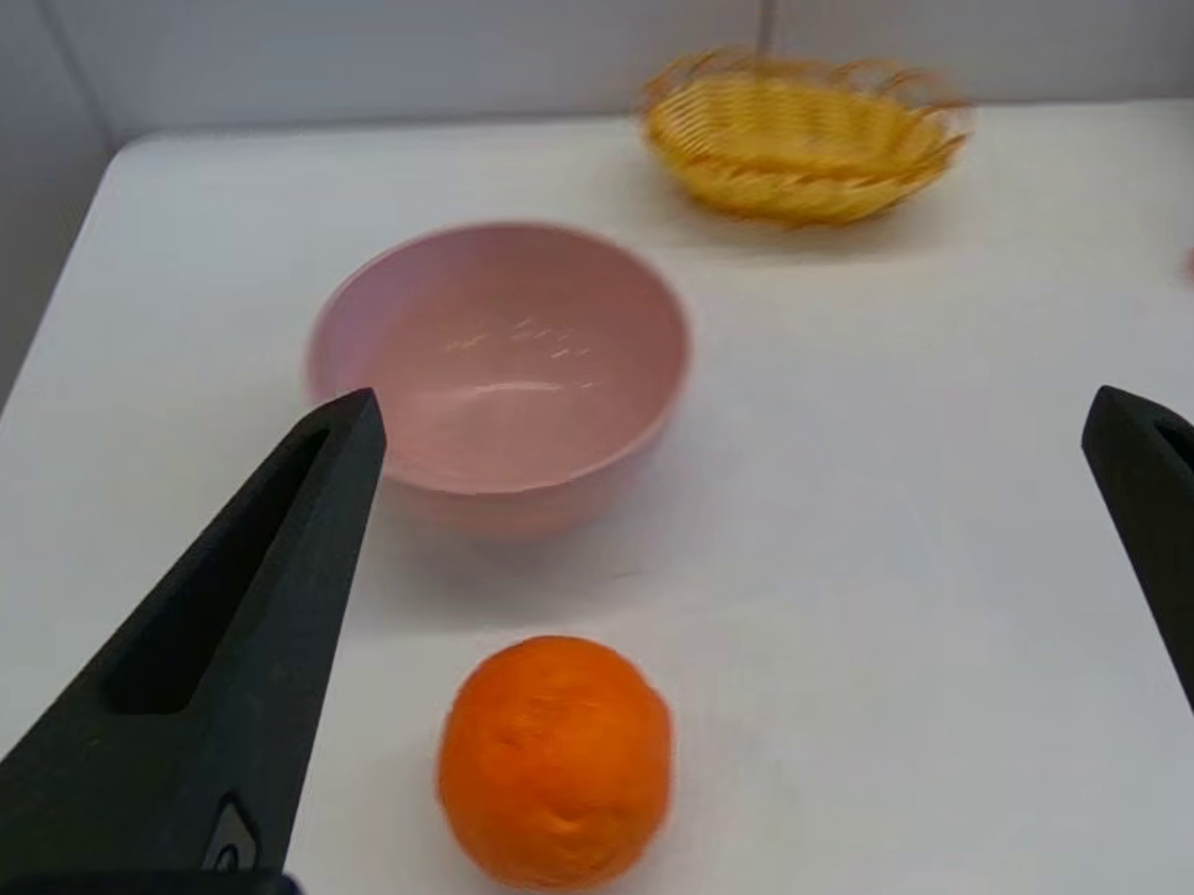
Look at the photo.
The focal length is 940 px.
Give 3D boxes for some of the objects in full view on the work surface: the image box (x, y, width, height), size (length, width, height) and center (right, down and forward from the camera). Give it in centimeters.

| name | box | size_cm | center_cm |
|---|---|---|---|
| orange fruit | [437, 636, 236, 255] | [6.6, 6.4, 7.3] | [-1.1, 10.6, 29.6] |
| pink bowl | [307, 223, 385, 315] | [15.6, 14.0, 7.5] | [-3.1, -1.9, 40.0] |

